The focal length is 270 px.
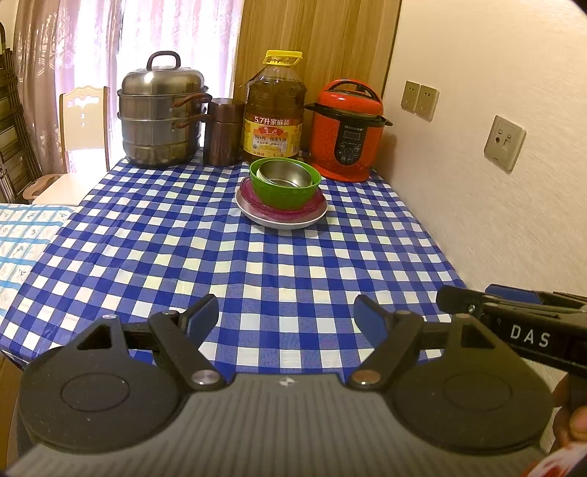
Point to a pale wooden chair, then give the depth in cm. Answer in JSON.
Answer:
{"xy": [84, 121], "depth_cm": 119.7}

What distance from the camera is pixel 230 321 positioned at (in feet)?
1.189

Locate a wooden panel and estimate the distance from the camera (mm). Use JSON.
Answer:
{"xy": [330, 44], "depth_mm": 723}

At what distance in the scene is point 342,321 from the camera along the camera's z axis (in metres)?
0.388

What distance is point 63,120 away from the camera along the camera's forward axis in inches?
45.26

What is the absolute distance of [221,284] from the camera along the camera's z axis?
0.425 metres

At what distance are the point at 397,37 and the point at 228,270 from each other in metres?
0.911

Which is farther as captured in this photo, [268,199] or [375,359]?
[268,199]

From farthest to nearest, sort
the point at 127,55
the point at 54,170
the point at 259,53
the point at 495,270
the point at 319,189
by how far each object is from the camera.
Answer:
1. the point at 54,170
2. the point at 127,55
3. the point at 259,53
4. the point at 319,189
5. the point at 495,270

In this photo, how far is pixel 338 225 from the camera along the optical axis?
0.601 m

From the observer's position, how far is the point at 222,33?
51.77 inches

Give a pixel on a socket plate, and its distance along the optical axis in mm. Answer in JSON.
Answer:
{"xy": [505, 143], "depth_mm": 371}

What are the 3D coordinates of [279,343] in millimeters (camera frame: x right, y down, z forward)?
(-8, 150, 347)

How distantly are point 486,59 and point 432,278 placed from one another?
1.607 ft

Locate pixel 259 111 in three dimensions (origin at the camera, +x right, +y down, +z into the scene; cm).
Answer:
(-7.1, -32.5, 68.9)

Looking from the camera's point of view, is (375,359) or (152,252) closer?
(375,359)

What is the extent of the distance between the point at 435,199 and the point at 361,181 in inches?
10.10

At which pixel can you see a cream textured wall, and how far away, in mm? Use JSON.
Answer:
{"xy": [488, 176], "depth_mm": 428}

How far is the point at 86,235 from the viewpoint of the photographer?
1.476 feet

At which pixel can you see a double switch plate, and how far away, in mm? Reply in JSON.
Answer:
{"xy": [419, 100], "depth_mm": 639}

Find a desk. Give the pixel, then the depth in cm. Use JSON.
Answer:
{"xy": [257, 279], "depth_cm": 44.0}

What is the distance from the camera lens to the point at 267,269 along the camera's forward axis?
18.22 inches

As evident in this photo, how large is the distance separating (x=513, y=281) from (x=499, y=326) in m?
0.403
